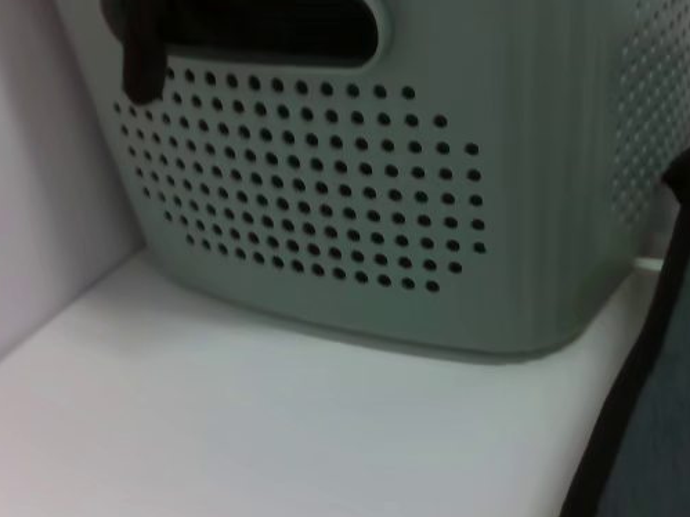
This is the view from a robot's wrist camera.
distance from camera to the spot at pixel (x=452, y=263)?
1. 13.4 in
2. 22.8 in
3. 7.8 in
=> 1. 13.4 in
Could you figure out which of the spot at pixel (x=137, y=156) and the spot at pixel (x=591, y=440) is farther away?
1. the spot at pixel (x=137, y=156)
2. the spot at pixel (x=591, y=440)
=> 1. the spot at pixel (x=137, y=156)
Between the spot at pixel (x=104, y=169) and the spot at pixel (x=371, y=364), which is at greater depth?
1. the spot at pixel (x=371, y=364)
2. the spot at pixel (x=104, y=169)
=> 2. the spot at pixel (x=104, y=169)
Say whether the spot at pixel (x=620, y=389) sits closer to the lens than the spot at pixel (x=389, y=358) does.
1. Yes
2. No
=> 1. Yes
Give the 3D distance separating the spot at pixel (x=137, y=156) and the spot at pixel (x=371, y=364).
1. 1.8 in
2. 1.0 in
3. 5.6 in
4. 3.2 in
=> 3. 5.6 in
